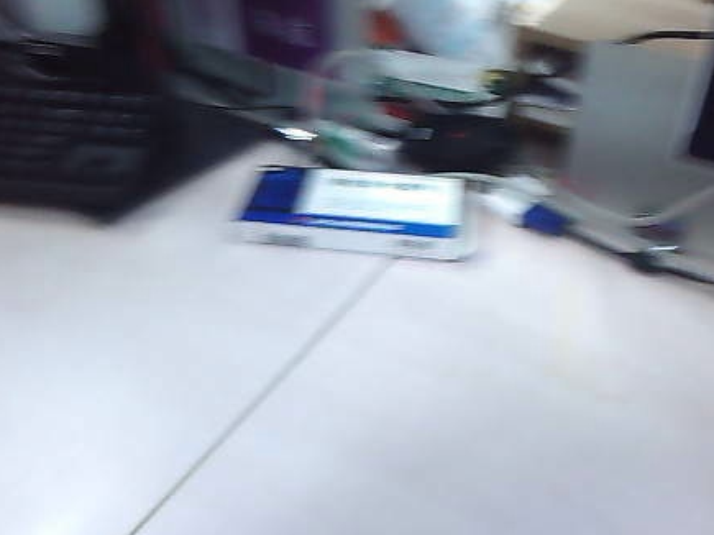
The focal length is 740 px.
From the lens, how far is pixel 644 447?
469mm

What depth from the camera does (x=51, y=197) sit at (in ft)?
2.185

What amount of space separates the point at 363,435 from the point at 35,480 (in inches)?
7.86

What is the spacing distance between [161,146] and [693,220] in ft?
1.605

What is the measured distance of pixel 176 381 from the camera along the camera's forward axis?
52.3 cm

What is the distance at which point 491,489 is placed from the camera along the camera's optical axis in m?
0.447

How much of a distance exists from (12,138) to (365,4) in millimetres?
344

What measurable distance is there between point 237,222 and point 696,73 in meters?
0.381

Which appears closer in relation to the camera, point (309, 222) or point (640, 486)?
point (640, 486)

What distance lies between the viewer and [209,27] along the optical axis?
0.765 metres

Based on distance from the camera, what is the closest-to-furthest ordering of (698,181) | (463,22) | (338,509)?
1. (338,509)
2. (698,181)
3. (463,22)

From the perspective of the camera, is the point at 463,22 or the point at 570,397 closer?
the point at 570,397

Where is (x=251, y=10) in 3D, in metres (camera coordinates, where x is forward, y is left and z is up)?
(0.731, 0.100, 0.247)

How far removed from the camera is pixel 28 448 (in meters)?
0.480

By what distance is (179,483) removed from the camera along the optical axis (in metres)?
0.455

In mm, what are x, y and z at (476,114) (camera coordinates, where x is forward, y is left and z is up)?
(721, -116, 149)

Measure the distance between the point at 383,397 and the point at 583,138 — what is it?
293mm

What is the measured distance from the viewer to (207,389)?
20.28 inches

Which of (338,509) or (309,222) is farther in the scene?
(309,222)

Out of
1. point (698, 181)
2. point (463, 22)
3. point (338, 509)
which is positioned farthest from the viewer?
point (463, 22)

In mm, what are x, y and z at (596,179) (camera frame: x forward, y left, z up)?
(645, -210, 77)

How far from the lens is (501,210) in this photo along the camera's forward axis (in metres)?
0.669

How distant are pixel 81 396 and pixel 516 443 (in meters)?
0.292
